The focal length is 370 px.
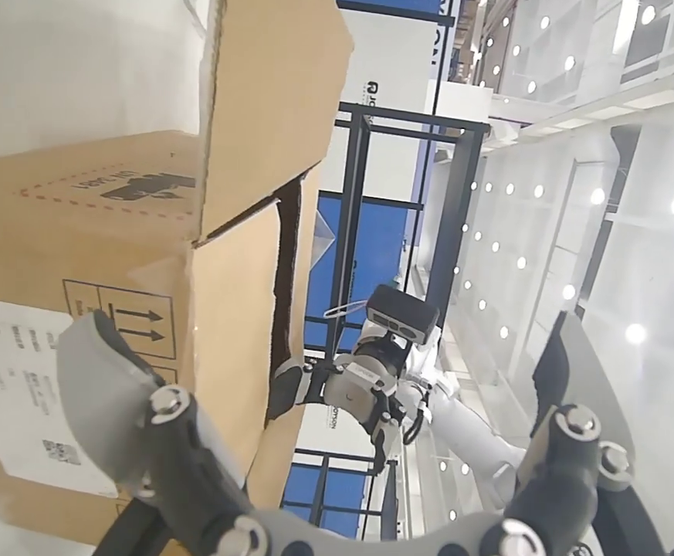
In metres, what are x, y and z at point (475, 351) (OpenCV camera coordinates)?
(2.896, 1.537, 7.410)

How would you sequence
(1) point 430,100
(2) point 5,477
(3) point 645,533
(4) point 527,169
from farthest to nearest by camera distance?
(4) point 527,169, (1) point 430,100, (2) point 5,477, (3) point 645,533

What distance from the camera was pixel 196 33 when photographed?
43.3 cm

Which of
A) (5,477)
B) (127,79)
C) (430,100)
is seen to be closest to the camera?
(5,477)

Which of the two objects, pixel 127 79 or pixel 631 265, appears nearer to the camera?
pixel 127 79

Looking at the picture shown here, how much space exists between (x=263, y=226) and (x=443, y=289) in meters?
0.992

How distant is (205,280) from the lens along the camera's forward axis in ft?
0.564

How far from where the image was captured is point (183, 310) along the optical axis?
169 millimetres

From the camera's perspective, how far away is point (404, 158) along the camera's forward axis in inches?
115.74

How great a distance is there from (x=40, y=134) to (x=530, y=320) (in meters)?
7.333

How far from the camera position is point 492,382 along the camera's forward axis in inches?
269.71

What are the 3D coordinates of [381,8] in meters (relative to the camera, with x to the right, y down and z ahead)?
(0.319, -1.941, 2.682)

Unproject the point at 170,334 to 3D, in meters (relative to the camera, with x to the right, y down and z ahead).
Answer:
(-0.077, 0.026, 0.176)

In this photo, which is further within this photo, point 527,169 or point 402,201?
point 527,169

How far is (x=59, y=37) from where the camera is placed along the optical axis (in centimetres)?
26.5

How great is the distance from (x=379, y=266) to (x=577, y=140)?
5050mm

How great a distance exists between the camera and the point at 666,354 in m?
4.059

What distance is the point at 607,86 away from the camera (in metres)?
5.043

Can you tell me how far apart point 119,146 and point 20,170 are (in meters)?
0.098

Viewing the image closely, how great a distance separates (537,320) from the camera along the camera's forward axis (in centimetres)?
636.2

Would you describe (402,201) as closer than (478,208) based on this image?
Yes

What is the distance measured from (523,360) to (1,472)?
7406 millimetres

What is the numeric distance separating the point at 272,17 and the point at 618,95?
6478 millimetres
